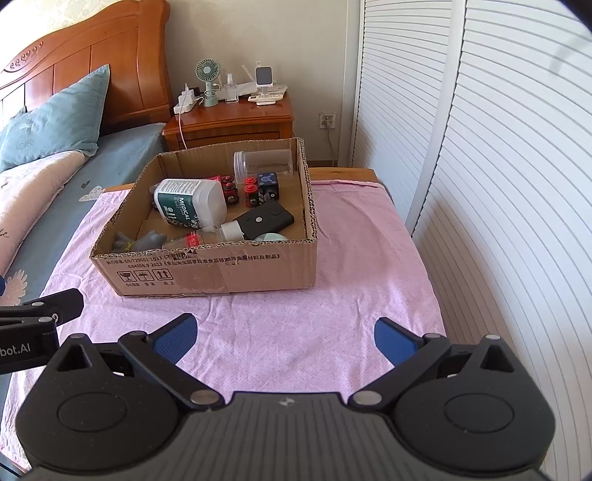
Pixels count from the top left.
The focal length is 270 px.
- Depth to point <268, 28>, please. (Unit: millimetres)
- Approx. 914 millimetres
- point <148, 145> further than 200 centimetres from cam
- No
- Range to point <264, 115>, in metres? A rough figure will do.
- Approx. 0.87 metres
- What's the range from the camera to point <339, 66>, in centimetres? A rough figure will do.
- Approx. 106 centimetres
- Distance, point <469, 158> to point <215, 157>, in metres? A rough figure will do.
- Approx. 0.47 metres
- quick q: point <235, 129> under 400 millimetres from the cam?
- No
